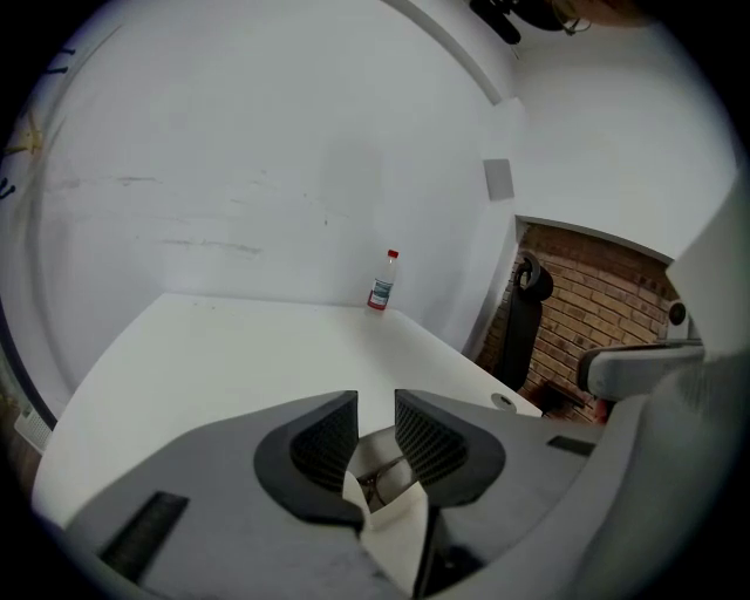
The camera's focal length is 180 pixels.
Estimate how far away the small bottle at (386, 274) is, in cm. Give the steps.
Real size ≈ 19.8 cm
Opposite edges: (375, 309), (394, 251)
Size in the image = √((394 - 375)² + (309 - 251)²) = 61 px
Depth = focal length · real size / size in the image = 180 · 19.8 / 61 = 58.4 cm
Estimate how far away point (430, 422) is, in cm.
7.1
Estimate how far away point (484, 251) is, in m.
0.913
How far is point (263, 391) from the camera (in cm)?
21.6
